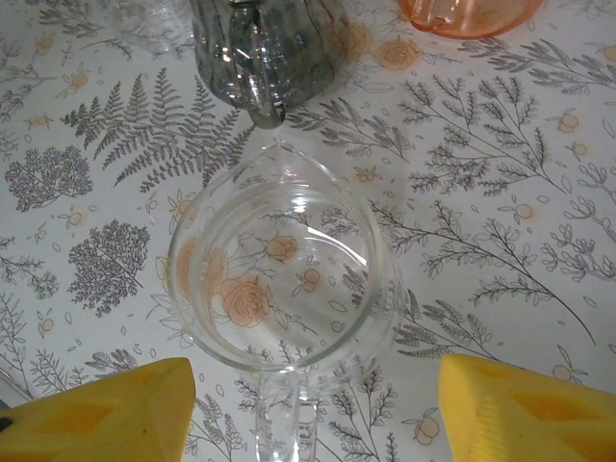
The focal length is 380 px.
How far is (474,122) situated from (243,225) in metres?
0.163

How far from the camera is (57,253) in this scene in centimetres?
25.3

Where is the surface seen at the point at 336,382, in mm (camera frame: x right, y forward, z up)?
(14, 205, -83)

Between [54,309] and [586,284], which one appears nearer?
[586,284]

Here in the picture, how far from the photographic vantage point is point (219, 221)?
244 millimetres

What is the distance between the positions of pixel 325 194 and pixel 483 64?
0.143m

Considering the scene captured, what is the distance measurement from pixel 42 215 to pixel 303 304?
7.84 inches

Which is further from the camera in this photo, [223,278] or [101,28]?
[101,28]

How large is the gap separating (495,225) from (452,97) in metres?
0.092

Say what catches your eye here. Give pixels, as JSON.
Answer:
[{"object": "clear glass pitcher", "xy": [280, 279]}, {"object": "green dripper", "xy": [261, 49]}]

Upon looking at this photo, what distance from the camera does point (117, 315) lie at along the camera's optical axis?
0.766 feet

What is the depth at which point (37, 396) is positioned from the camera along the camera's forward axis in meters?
0.224

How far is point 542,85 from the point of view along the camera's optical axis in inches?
9.61

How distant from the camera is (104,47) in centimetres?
30.7

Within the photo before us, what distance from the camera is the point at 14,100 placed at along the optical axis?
11.91 inches

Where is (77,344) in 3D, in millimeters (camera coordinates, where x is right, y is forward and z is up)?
(-145, 231, -70)

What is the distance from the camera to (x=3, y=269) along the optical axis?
25.5 cm

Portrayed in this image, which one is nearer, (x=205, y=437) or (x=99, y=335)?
(x=205, y=437)
